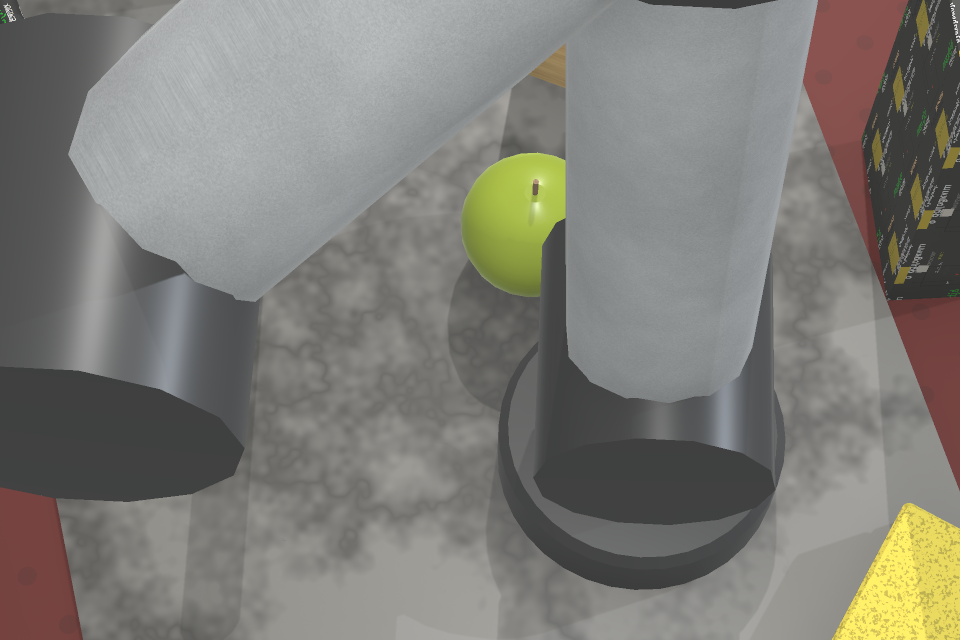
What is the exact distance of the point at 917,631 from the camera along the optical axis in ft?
2.87

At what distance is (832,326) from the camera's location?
3.156ft

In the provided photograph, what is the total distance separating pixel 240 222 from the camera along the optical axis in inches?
20.84

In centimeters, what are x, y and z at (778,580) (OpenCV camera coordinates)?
(12.8, 11.2, 91.1)

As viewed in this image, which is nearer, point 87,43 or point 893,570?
point 87,43

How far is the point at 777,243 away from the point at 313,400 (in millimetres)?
225

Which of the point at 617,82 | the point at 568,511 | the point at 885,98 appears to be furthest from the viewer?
the point at 885,98

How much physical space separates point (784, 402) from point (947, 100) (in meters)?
0.17

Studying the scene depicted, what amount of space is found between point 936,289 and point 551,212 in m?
0.18

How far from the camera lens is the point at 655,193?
64.3 centimetres

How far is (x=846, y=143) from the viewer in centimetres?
100.6

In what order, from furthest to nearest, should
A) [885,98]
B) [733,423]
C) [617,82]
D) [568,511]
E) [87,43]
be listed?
[885,98] > [568,511] > [733,423] > [617,82] > [87,43]

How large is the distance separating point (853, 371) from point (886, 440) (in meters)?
0.04

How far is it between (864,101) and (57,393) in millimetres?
582

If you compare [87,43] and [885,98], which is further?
[885,98]

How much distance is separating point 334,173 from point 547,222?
399 mm

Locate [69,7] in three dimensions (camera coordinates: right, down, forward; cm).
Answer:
(-19.9, -15.2, 103.1)

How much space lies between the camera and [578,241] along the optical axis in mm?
712

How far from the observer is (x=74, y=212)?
1.737 feet

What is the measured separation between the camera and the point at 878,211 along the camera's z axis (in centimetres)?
97.7

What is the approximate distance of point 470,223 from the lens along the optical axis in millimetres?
933

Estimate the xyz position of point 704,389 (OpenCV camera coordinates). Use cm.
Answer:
(8.3, 2.6, 78.2)
